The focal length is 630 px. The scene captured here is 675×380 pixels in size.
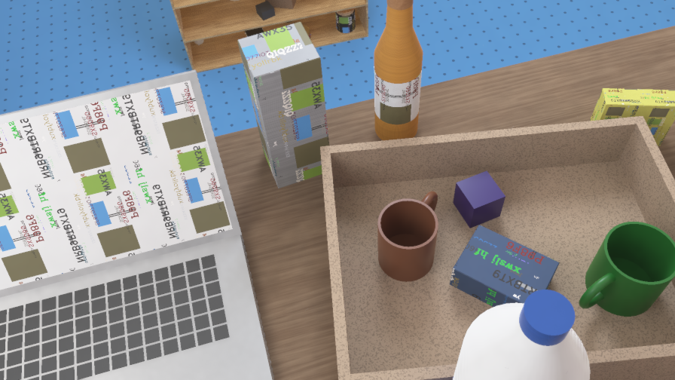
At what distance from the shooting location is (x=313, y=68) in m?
0.689

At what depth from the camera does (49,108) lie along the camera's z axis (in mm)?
680

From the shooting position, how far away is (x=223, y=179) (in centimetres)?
74.8

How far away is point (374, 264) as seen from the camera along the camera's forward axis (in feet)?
2.469

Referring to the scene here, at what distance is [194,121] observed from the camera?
0.716m

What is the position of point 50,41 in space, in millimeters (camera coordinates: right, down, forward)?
(-1155, -595, 2514)

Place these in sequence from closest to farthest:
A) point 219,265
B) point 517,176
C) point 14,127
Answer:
point 14,127 < point 219,265 < point 517,176

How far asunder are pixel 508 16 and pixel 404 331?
203.0 cm

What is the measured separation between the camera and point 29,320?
0.723 metres

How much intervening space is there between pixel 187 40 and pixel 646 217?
1825 millimetres

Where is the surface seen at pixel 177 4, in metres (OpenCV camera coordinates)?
(-0.544, -0.631, 2.126)

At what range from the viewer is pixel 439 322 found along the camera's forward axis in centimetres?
70.4

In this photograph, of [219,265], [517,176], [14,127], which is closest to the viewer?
[14,127]

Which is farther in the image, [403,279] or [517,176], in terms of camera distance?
[517,176]

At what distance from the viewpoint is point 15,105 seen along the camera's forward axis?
2.311 meters

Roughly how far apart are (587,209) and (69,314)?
0.636 metres

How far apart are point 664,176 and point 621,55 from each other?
29.7 cm

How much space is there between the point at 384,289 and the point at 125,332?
0.983 ft

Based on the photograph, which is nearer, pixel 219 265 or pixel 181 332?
pixel 181 332

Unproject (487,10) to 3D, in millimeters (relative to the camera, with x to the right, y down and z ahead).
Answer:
(593, -712, 2479)

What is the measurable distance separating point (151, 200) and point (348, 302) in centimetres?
26.0

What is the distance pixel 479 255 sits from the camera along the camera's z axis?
70.6 centimetres
